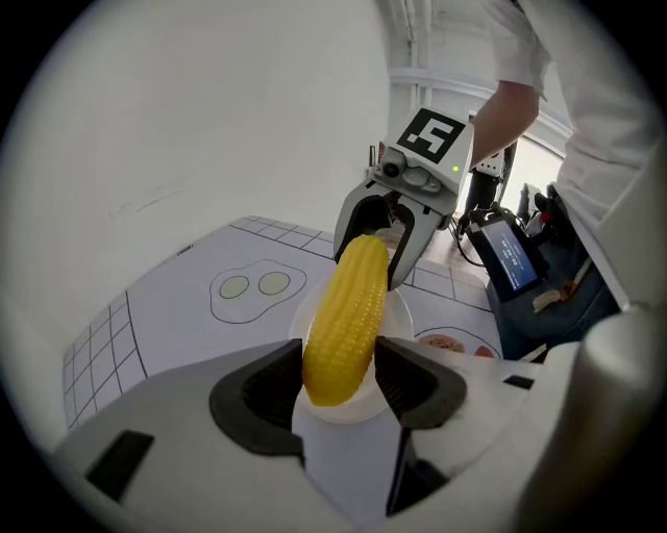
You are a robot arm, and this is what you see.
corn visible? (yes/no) Yes.
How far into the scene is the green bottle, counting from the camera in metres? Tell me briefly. No green bottle in view, so I can't say.
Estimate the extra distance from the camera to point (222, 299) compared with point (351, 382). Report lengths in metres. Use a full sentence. The offset in depth of point (222, 299) relative to point (351, 382) is 0.107 m.
